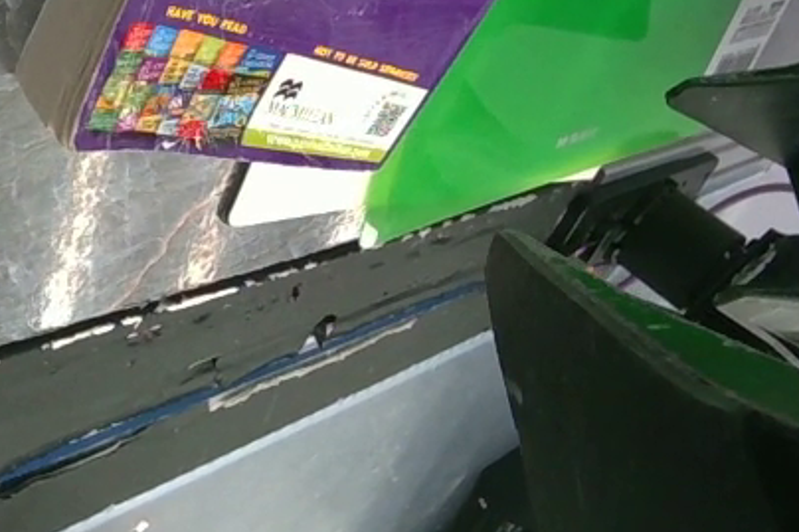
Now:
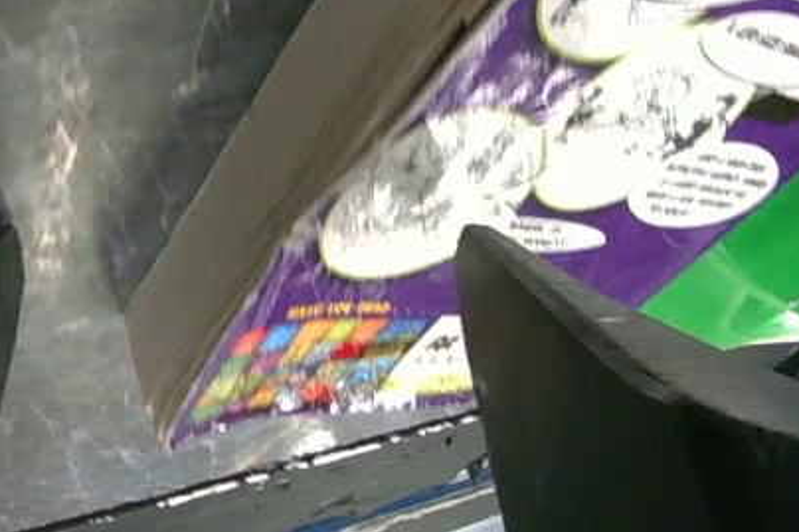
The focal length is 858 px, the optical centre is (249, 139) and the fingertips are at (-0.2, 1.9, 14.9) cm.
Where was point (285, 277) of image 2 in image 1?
out of view
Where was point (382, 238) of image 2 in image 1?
out of view
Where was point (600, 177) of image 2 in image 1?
out of view
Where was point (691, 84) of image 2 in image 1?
out of view
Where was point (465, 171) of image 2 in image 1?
out of view
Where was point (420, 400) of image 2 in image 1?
[273, 159]
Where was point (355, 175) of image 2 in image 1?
out of view
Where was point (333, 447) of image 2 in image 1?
[198, 286]
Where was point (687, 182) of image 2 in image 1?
out of view
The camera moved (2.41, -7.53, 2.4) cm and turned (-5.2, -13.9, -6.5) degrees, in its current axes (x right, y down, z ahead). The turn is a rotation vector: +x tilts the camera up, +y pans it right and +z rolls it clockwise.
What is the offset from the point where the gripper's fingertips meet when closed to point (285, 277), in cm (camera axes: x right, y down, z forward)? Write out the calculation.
Match in image 1: out of view, so can't triangulate
Depth by eye ~ 14.6 cm
Right of the camera = (x - centre x) * depth / focal length = (285 - 249) * 14.6 / 858 = 0.6 cm
Down from the camera = (y - centre y) * depth / focal length = (277 - 139) * 14.6 / 858 = 2.3 cm
Offset = (right, down, depth) - fingertips = (0.6, 2.3, 14.6) - (-0.2, 1.9, 14.9) = (0.8, 0.4, -0.3) cm
Would closing now pinch that exact spot? yes
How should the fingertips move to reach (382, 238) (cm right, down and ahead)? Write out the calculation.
Match in image 1: out of view, so can't triangulate
Depth by eye ~ 15.1 cm
Right of the camera = (x - centre x) * depth / focal length = (382 - 249) * 15.1 / 858 = 2.3 cm
Down from the camera = (y - centre y) * depth / focal length = (238 - 139) * 15.1 / 858 = 1.7 cm
Offset = (right, down, depth) - fingertips = (2.3, 1.7, 15.1) - (-0.2, 1.9, 14.9) = (2.5, -0.2, 0.2) cm
Would closing now pinch that exact spot? maybe
